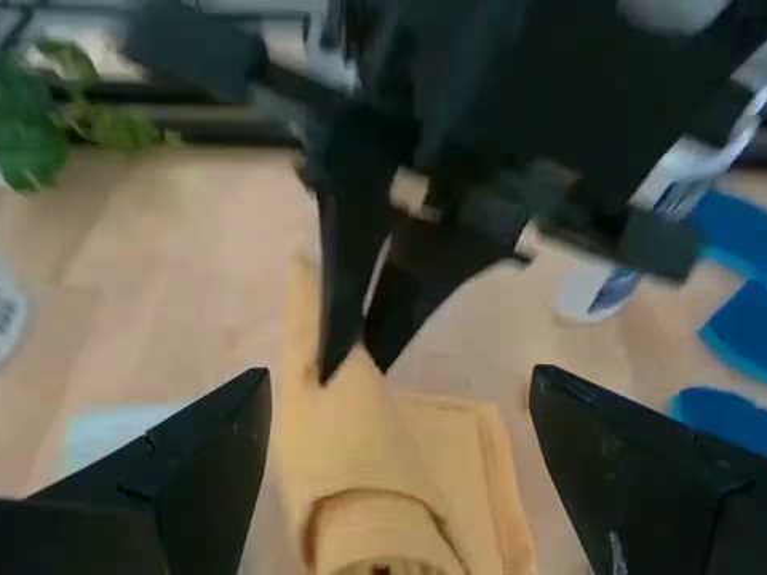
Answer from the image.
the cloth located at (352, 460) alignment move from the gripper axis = left: 0.4 in and down: 1.6 in
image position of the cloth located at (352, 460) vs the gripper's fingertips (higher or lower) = lower
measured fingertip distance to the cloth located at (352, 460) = 1.9 in
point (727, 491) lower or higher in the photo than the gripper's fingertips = lower
